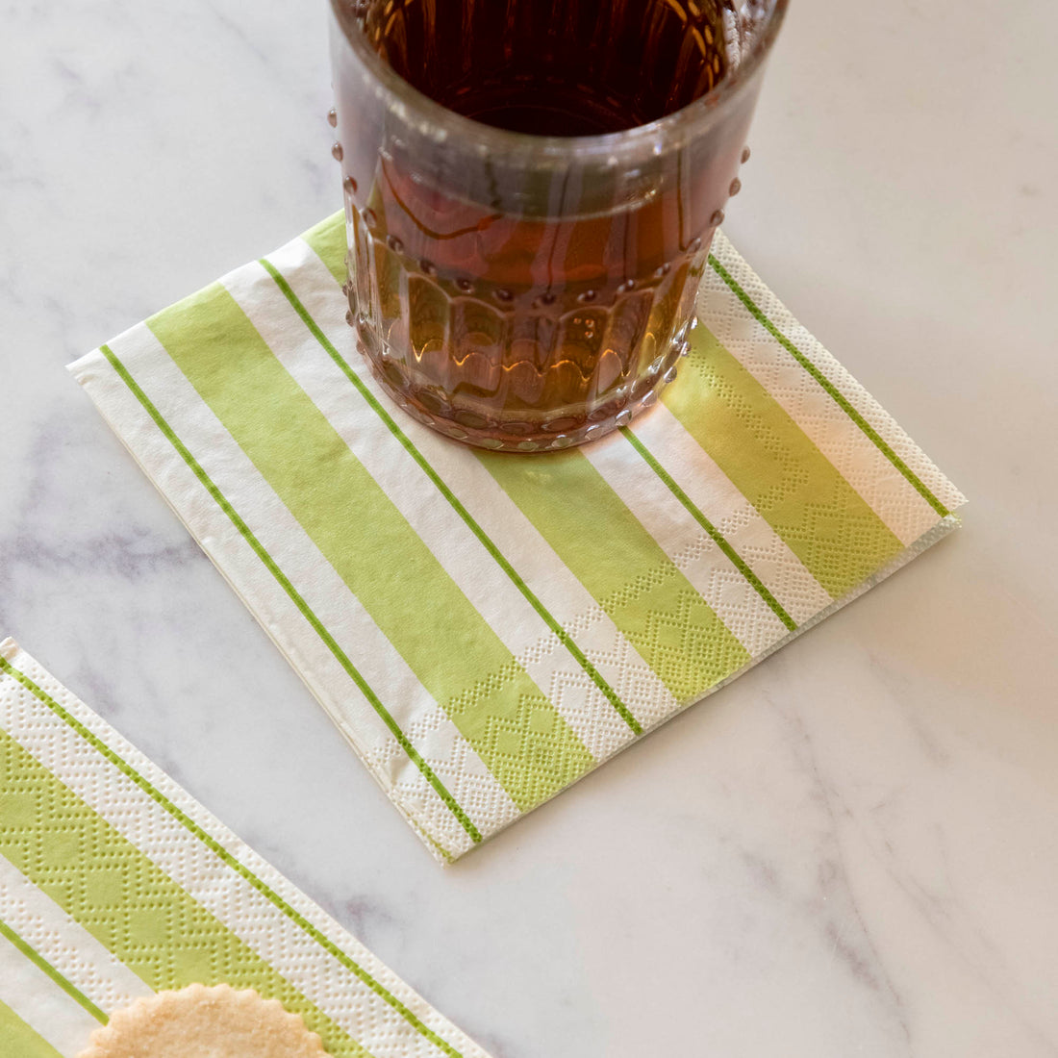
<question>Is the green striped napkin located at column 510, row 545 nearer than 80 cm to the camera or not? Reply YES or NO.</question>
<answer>YES</answer>
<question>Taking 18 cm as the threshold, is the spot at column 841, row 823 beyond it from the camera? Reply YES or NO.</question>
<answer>YES</answer>
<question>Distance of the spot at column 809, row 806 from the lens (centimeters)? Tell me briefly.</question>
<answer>Estimated at 37.0 cm.</answer>
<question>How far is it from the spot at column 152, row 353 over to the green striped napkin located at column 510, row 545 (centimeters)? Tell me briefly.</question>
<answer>I'd say 8.2 cm.</answer>
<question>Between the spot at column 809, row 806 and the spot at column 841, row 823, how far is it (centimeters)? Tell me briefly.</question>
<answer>Straight line: 0.7 cm.</answer>
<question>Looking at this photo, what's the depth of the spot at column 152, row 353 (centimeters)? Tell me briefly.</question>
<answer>38.5 cm from the camera.</answer>
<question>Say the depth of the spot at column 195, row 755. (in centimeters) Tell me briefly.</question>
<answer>Looks like 36.6 cm.</answer>
